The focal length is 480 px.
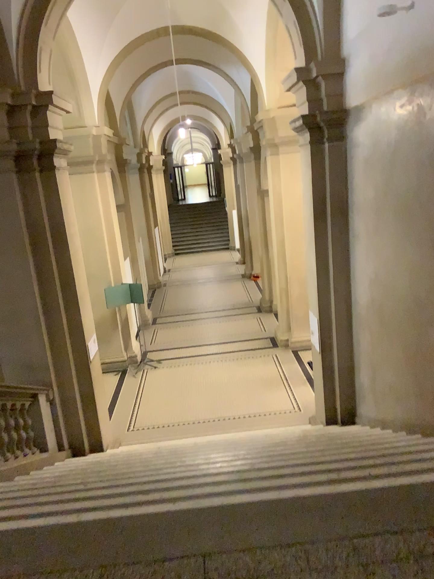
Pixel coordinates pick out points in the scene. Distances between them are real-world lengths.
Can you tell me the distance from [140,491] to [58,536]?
0.72 meters

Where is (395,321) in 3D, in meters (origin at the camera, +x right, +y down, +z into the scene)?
(1.61, 0.34, 4.30)

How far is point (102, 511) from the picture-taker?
97.0 inches

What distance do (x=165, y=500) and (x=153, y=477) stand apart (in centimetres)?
62

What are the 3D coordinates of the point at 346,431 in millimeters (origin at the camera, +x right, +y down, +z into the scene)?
(1139, 1306, 4219)

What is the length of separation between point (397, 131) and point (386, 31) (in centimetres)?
79

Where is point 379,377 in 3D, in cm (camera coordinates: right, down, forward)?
(160, 92, 468)

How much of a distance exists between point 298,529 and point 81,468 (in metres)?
2.15

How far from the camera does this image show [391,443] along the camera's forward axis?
336 centimetres

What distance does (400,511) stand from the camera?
211 cm

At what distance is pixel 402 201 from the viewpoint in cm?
390

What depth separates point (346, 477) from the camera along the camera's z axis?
2484 millimetres

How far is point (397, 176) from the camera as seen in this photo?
3.93 metres

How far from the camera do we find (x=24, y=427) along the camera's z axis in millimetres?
4750

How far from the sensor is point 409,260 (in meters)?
3.94

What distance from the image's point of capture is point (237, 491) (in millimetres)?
2480
